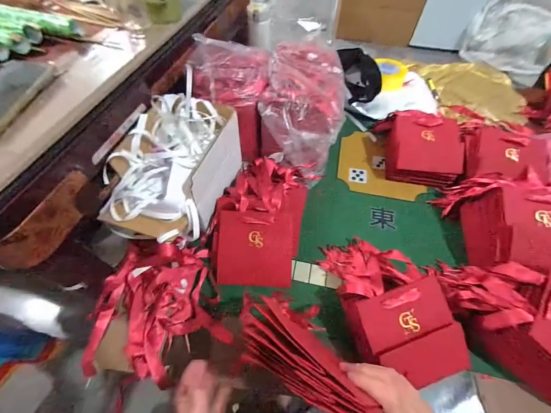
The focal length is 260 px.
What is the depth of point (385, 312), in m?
0.390
